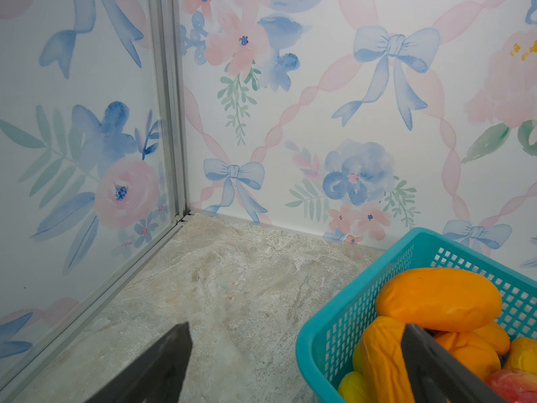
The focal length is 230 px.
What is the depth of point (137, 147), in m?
0.408
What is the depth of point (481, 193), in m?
0.479
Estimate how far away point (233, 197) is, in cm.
53.8
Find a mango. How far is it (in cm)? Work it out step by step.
Pixel: (444, 299)
Edge pixels: (379, 292), (501, 305)
Apparent size = √((501 - 379)² + (305 - 292)²) = 123 px
True size ≈ 14.4 cm
Depth = focal length × true size / apparent size = 230 × 14.4 / 123 = 26.9 cm
